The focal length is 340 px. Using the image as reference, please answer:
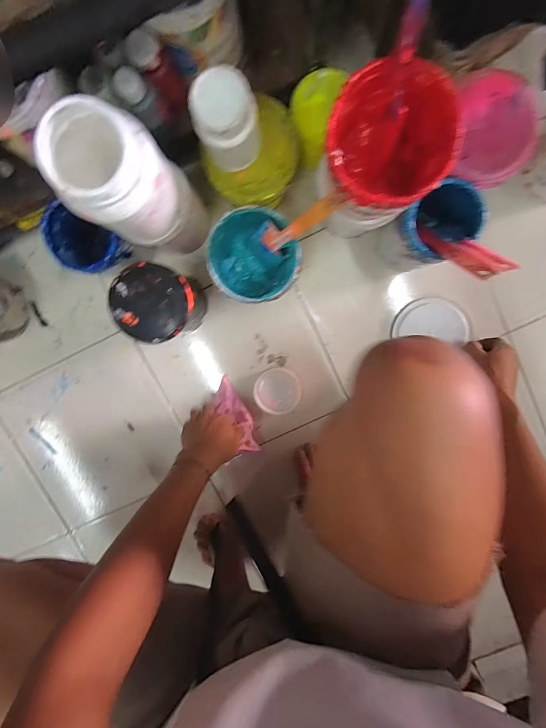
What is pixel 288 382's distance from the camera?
613 millimetres

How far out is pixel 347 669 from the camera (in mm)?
267

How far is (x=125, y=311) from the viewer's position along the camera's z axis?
46.5 centimetres

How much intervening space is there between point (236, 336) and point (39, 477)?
1.541 ft

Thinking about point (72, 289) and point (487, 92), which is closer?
point (487, 92)

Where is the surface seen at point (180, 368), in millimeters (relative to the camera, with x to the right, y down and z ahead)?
(-166, 7, 616)

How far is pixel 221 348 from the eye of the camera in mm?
610

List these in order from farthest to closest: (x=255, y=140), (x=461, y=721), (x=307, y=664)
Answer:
(x=255, y=140)
(x=307, y=664)
(x=461, y=721)

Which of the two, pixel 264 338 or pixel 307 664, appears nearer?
pixel 307 664

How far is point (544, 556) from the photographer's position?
13.50 inches

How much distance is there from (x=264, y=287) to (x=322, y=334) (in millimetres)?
133

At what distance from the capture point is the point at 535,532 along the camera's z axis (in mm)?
364

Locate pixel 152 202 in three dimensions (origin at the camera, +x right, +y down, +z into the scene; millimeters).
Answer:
(-120, -161, 340)

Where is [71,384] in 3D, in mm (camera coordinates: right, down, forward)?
(-366, 37, 621)

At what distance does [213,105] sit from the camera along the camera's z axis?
0.348 m

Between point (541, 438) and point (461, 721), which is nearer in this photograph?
point (461, 721)

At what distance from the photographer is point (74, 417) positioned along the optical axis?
0.628 metres

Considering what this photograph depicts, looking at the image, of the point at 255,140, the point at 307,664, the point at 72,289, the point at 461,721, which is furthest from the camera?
the point at 72,289

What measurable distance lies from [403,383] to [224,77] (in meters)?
0.339

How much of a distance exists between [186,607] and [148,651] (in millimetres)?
57

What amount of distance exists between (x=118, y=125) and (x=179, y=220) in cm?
13.4

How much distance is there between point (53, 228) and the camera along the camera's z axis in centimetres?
46.4

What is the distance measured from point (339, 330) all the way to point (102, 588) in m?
0.479
